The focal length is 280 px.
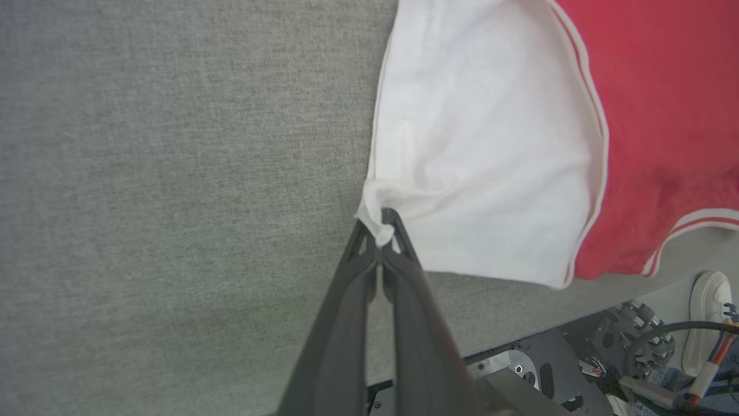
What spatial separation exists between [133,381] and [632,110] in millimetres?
264

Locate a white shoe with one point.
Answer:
(707, 306)

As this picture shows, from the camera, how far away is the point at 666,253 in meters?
0.184

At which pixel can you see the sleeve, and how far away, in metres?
[478, 150], 0.128 metres

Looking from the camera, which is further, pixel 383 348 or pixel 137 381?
pixel 383 348

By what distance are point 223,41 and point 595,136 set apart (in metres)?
0.176

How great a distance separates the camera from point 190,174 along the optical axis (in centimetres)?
10.0

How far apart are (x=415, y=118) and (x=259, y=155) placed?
6.6 centimetres

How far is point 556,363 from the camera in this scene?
0.409 m

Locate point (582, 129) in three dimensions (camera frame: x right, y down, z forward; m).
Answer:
(0.109, -0.036, 0.140)

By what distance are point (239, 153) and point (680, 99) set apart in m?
0.237

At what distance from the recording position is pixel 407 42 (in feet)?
0.370

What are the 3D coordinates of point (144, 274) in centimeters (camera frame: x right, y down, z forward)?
(-8.2, 2.7, 10.0)

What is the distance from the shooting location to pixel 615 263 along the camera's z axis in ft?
0.479

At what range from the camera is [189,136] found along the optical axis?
0.099 m

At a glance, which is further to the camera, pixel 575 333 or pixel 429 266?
pixel 575 333

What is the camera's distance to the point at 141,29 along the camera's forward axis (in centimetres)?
9.2

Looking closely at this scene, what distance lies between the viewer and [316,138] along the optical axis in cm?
11.1

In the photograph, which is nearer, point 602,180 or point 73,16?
point 73,16
